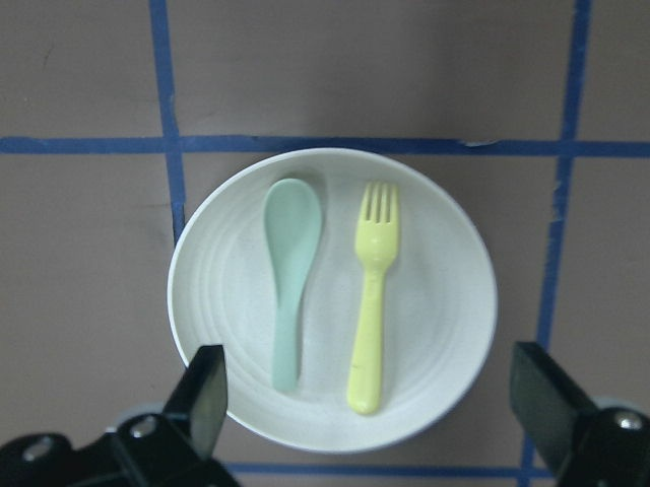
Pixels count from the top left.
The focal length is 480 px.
**Which way should the plate at pixel [441, 288] slide to get farther from the centre of the photo, left or right?**
right

**Ignoring the half of the frame that the part of the plate at pixel [441, 288] is missing from, which half remains to look at, right or left?**
right

